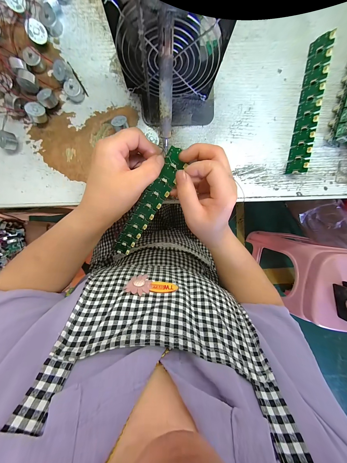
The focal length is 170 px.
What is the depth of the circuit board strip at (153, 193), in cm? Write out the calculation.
Edges: (181, 149), (117, 254)
Physical span: about 18.4 cm
Apparent span = sqrt((181 - 117)^2 + (254 - 149)^2) = 123 px
Distance from the camera = focal length * physical span / apparent span = 170 * 18.4 / 123 = 25.4 cm
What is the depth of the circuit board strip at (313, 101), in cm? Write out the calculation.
Edges: (324, 34), (295, 173)
Physical span: about 21.6 cm
Apparent span = sqrt((324 - 295)^2 + (173 - 34)^2) = 142 px
Distance from the camera = focal length * physical span / apparent span = 170 * 21.6 / 142 = 25.9 cm
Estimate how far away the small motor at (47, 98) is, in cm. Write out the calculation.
Edges: (39, 90), (56, 107)
Physical span: about 3.3 cm
Apparent span = sqrt((56 - 39)^2 + (107 - 90)^2) = 24 px
Distance from the camera = focal length * physical span / apparent span = 170 * 3.3 / 24 = 23.4 cm
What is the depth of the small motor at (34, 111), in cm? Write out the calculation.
Edges: (24, 110), (45, 110)
Physical span: about 3.0 cm
Apparent span = 45 - 24 = 21 px
Distance from the camera = focal length * physical span / apparent span = 170 * 3.0 / 21 = 24.3 cm
